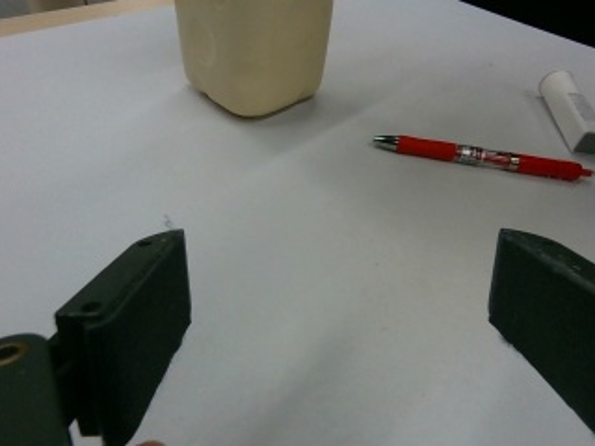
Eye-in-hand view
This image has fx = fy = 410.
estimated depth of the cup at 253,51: 24.6 cm.
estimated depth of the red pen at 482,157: 26.8 cm.
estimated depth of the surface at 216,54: 25.6 cm.
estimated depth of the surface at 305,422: 15.1 cm.
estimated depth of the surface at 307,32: 25.6 cm.
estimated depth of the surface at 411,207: 24.1 cm.
